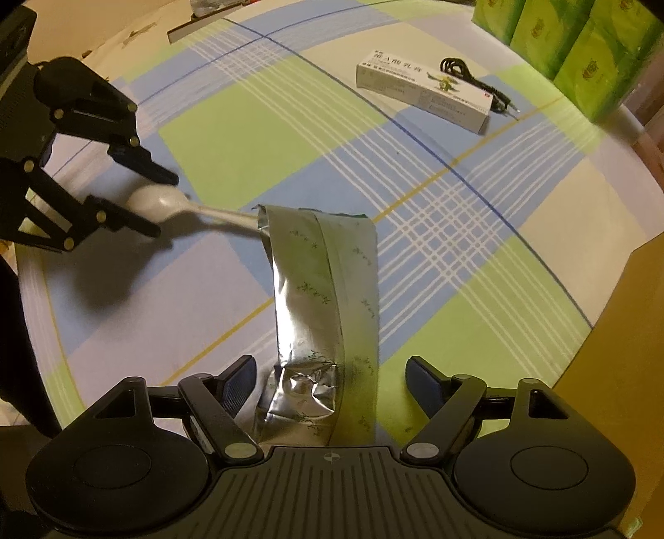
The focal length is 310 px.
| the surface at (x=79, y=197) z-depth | 225 millimeters. |
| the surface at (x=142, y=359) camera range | 184 millimeters. |
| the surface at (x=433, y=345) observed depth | 186 millimeters. |
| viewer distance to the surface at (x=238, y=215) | 200 millimeters. |
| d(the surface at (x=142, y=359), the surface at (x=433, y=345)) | 197 millimeters. |
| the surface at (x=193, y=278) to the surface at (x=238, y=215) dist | 54 millimeters. |
